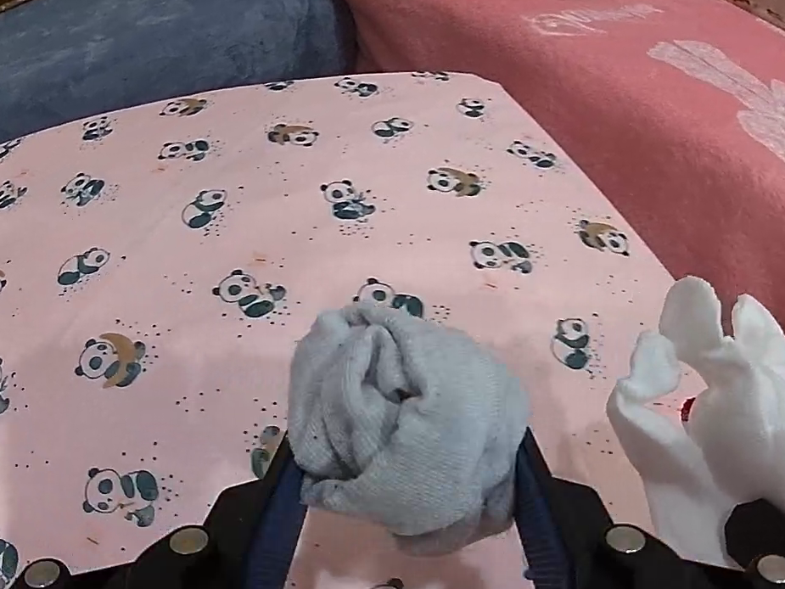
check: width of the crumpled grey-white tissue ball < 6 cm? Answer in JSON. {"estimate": true}
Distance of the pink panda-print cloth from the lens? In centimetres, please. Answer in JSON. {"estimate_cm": 21.5}
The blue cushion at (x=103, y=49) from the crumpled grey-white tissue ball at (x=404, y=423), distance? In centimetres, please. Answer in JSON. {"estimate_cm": 56.8}
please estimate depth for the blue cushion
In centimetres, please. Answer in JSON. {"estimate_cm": 44.2}
